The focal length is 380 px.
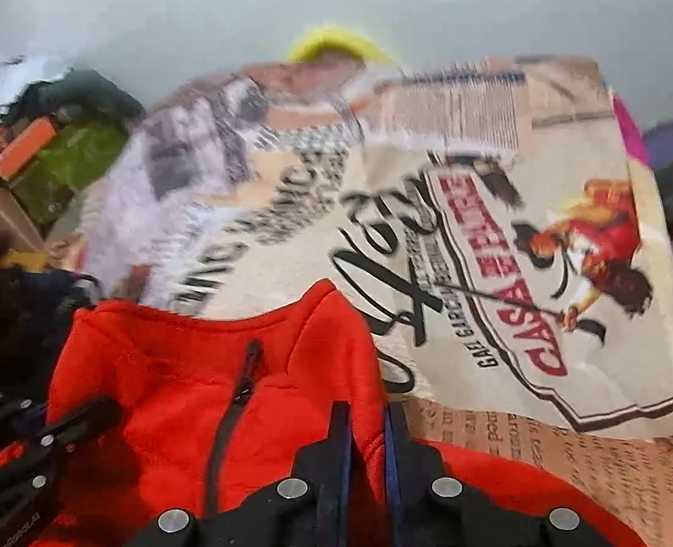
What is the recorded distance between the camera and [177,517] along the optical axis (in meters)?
0.06

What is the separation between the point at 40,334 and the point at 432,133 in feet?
1.56

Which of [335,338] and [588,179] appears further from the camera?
[588,179]

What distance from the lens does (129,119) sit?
4.480 ft

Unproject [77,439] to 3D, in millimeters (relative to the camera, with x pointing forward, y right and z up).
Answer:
(135, -125, -72)

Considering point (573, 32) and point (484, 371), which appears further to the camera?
point (573, 32)

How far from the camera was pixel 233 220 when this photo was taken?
358 mm

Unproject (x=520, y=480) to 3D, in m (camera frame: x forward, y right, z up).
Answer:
(0.108, 0.066, -0.072)

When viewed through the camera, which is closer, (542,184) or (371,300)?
(371,300)

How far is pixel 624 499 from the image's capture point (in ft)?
0.38

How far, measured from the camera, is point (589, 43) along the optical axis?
2.745ft

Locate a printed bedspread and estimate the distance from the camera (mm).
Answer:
(496, 210), 351 mm

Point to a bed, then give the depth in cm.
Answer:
(649, 382), 20.8 cm

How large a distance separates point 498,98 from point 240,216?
1.119 ft

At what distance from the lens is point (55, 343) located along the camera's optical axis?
0.981ft

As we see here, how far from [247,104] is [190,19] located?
96.1 centimetres

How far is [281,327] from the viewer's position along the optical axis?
19.9 cm

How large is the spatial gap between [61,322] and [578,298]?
19.30 inches

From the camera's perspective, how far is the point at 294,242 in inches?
11.61
